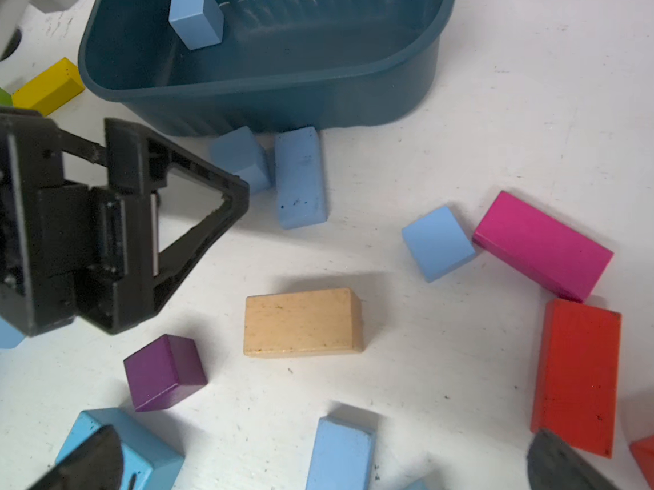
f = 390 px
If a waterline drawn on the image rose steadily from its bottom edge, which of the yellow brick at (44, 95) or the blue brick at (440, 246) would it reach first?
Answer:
The blue brick.
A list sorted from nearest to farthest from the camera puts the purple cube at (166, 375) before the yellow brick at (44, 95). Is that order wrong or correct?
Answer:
Correct.
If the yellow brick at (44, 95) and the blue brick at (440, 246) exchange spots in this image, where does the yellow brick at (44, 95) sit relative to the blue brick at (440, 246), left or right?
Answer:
Right.
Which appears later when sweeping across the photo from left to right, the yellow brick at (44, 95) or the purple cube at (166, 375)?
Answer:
The purple cube.
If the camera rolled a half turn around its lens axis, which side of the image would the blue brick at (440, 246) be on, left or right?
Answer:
Left.
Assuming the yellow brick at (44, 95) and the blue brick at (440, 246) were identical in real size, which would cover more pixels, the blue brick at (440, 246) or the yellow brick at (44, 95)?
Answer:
The blue brick.
